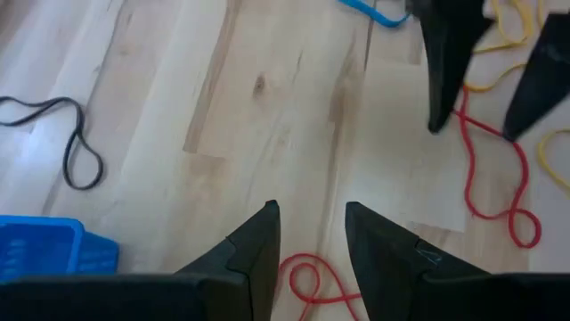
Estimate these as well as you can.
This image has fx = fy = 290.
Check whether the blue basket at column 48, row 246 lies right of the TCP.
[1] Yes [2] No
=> [2]
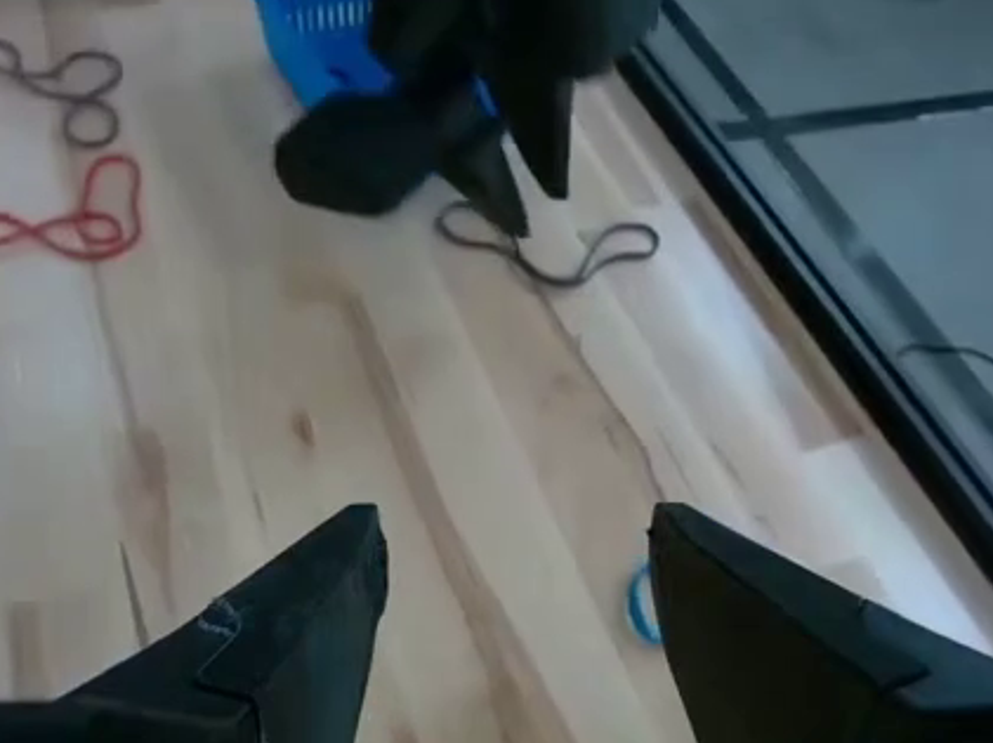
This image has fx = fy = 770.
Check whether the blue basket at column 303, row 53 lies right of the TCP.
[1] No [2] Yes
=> [1]
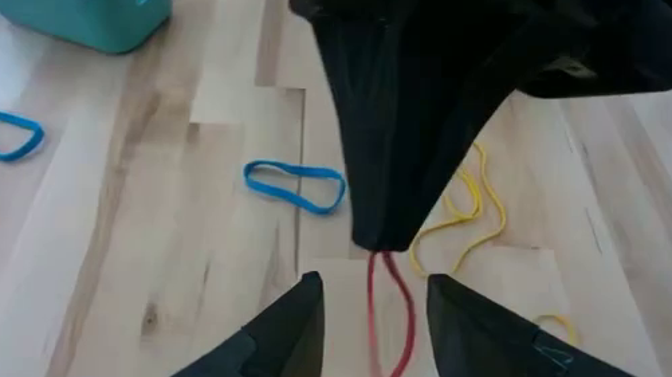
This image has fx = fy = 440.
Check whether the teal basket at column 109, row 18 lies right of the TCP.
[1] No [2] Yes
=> [1]
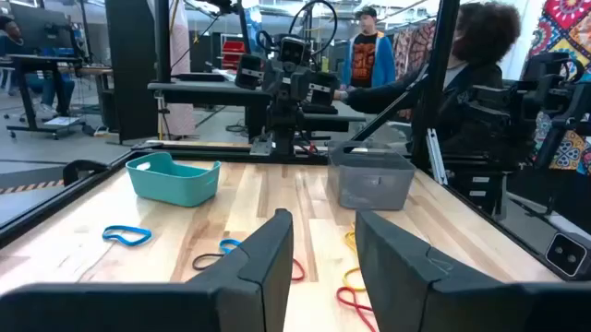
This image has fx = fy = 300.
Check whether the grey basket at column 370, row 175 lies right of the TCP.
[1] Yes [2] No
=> [1]
